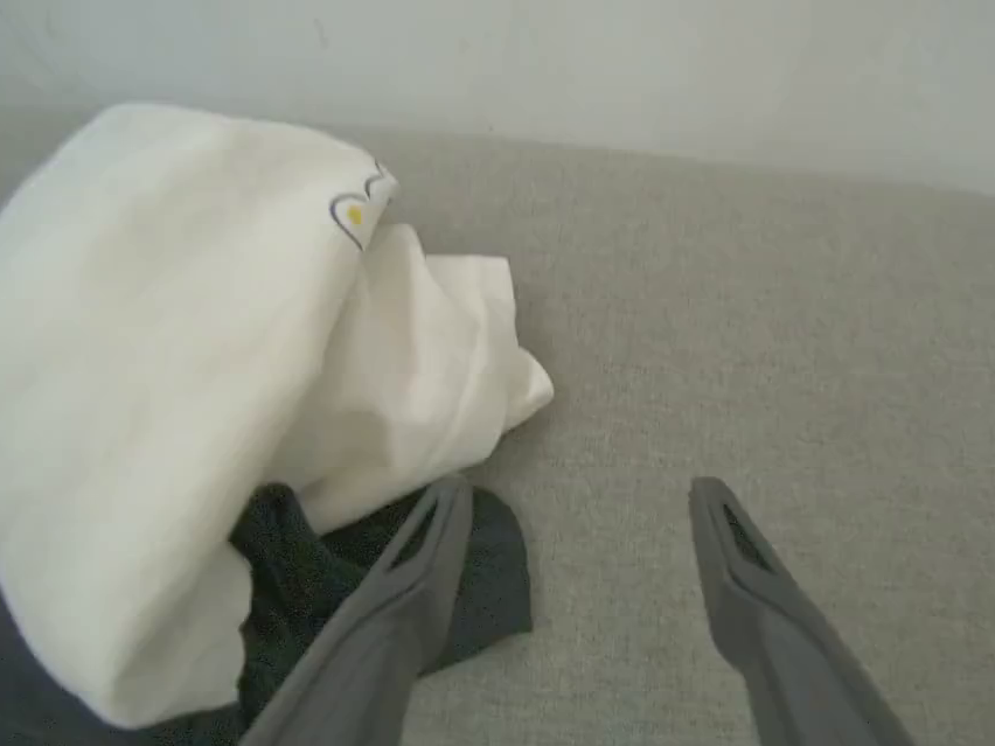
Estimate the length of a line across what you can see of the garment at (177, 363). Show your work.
Actual span ≈ 12.2 cm
Opposite edges: (15, 193), (334, 527)
Apparent span = √((334 − 15)² + (527 − 193)²) = 462 px
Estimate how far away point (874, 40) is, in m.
0.372
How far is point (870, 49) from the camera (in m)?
0.377
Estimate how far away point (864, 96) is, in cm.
40.4
